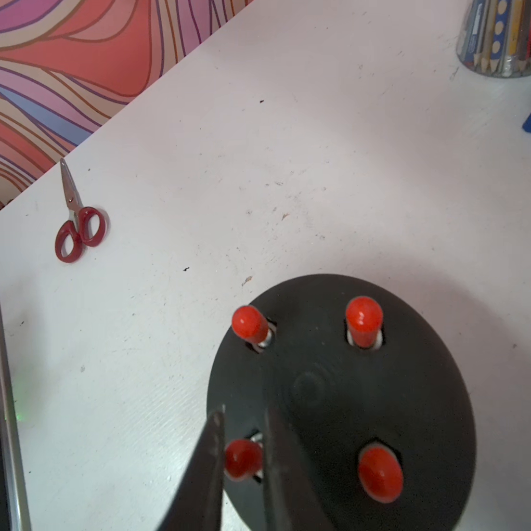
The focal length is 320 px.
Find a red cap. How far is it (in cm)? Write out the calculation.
Location: (378, 465)
Edges: (360, 481), (399, 465)
Size in the image = √((399 − 360)² + (481 − 465)²) = 42 px
Real size ≈ 1.1 cm
Distance from the camera = focal length × real size ÷ size in the image = 320 × 1.1 ÷ 42 = 8.4 cm
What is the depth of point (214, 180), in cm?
34.3
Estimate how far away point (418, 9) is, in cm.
35.7
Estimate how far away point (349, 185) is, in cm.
28.7
